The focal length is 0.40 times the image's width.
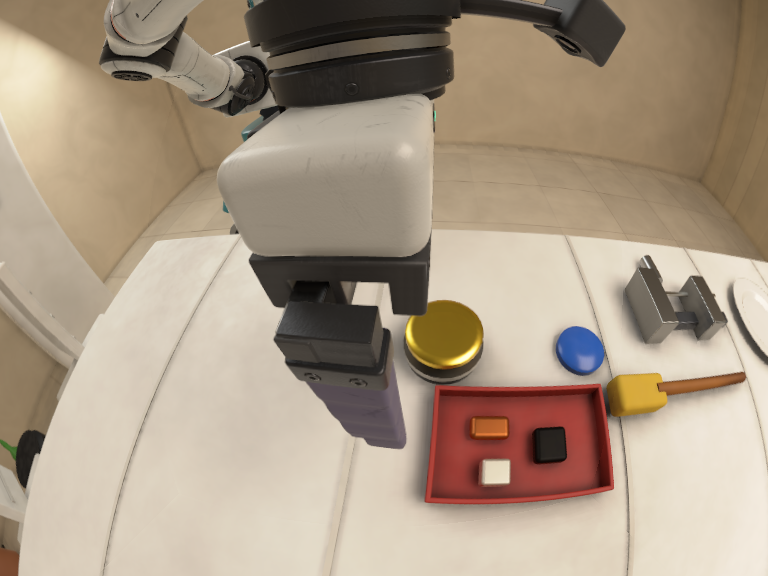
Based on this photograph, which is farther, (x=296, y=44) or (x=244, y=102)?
(x=244, y=102)

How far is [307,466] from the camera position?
0.31 metres

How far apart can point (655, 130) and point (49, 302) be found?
5105 millimetres

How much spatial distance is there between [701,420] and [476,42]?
2704 mm

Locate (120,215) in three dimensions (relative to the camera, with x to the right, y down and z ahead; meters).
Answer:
(-2.445, -0.673, 2.016)

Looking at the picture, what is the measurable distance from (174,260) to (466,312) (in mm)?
673

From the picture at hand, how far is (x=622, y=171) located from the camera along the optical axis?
213.4 cm

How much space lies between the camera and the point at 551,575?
0.18m

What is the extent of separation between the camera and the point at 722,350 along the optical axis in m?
0.29

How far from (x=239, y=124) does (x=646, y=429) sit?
11.635 ft

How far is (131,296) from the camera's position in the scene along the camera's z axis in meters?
0.56

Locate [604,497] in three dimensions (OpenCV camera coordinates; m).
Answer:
(0.257, 0.245, 0.228)

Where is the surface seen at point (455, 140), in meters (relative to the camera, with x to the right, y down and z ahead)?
(0.664, -1.370, 2.543)

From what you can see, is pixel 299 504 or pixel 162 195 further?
pixel 162 195

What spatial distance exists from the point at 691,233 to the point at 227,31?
14.320 ft

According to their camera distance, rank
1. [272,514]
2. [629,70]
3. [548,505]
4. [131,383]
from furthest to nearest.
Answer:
[629,70], [131,383], [272,514], [548,505]

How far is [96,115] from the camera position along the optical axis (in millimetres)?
1481

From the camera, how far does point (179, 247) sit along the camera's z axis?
0.66 meters

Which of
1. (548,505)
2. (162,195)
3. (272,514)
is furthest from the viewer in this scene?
(162,195)

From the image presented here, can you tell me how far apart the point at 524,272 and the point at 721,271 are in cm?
57.5

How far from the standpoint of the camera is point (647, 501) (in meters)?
0.20

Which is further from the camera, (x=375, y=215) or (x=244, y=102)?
(x=244, y=102)

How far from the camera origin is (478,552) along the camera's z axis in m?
0.22
